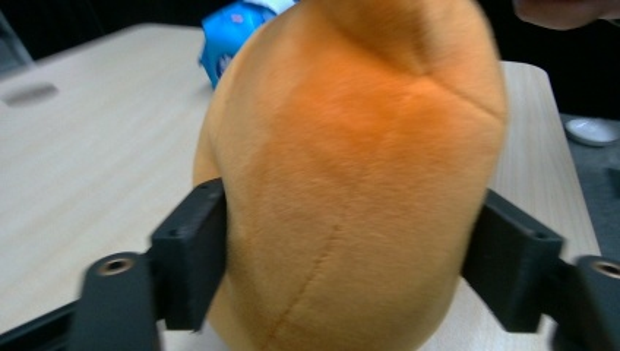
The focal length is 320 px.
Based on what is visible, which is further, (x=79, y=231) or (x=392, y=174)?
(x=79, y=231)

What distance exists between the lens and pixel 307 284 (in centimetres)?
6.8

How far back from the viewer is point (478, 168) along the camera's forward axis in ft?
0.21

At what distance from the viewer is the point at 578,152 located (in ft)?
3.98

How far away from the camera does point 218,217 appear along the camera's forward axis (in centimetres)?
7.7

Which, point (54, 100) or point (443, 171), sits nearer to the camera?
point (443, 171)

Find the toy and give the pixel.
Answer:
[351, 182]

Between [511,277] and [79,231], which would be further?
[79,231]

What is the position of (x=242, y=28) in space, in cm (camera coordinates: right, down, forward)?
(-6.0, -13.0, 27.8)

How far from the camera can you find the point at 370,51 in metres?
0.06

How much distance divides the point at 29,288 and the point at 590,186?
1.44m

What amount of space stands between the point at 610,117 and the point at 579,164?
0.799 ft

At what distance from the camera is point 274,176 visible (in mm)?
68

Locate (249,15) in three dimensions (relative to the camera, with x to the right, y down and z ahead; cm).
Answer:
(-5.5, -14.5, 28.5)

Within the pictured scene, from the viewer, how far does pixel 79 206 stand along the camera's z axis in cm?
21.1

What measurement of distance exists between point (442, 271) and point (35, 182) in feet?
0.93

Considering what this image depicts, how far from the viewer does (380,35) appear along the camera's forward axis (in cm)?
6.0

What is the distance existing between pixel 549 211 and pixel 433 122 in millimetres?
184
